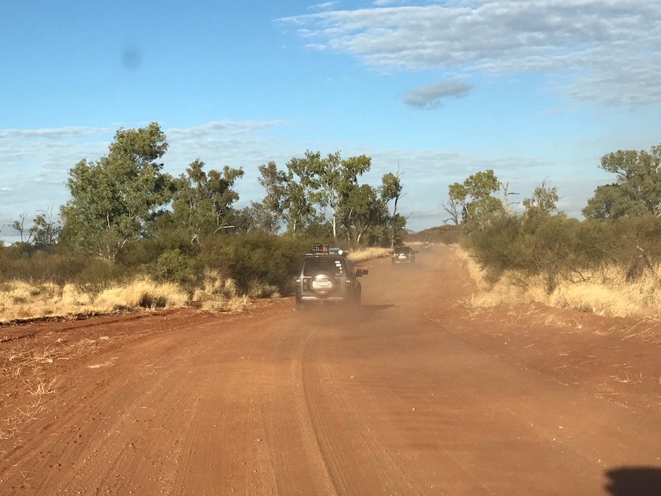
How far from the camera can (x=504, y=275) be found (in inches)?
906

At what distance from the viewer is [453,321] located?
18.1 metres

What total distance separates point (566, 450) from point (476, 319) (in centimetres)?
1084

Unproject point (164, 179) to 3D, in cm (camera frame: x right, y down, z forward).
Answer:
(-1241, -513, 4962)

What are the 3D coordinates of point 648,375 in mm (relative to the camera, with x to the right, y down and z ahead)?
(4454, 1781, 9281)

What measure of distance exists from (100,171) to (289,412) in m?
22.6

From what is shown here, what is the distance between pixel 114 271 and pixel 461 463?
72.0ft

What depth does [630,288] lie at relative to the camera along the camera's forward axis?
1686 centimetres

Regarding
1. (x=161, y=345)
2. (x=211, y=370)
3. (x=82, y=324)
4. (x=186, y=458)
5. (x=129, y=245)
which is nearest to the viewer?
(x=186, y=458)

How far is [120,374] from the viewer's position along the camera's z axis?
11188mm

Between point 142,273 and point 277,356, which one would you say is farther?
point 142,273

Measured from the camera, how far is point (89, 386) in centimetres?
1012

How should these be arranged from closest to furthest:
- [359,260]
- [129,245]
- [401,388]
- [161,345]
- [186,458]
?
[186,458] → [401,388] → [161,345] → [129,245] → [359,260]

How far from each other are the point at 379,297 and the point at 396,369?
58.5ft

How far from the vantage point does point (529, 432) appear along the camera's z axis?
7297mm

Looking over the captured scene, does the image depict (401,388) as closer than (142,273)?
Yes

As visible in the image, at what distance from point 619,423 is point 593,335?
5.30 metres

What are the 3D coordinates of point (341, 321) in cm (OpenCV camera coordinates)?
(31, 215, 1942)

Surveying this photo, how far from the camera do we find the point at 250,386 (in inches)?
395

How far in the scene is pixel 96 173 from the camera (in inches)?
1115

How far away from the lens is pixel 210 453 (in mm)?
6762

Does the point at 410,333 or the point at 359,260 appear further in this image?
the point at 359,260

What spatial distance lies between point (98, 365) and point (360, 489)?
25.7 ft
